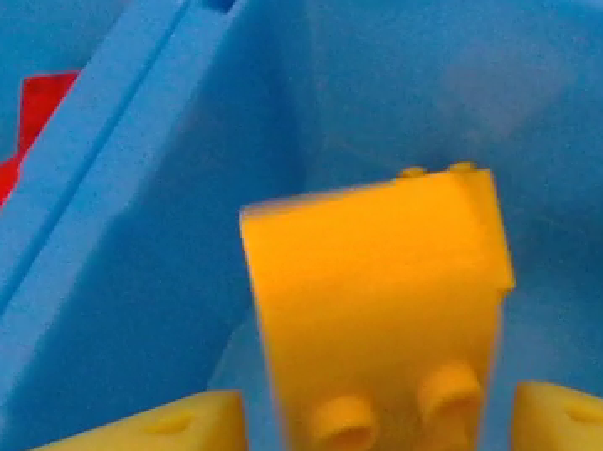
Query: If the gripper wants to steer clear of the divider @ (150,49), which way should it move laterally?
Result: right
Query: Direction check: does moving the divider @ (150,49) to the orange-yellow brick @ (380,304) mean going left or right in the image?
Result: right
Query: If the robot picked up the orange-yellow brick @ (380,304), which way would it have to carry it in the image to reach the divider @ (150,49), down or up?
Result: up
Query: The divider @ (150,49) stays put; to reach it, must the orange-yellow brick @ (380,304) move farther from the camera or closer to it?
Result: farther
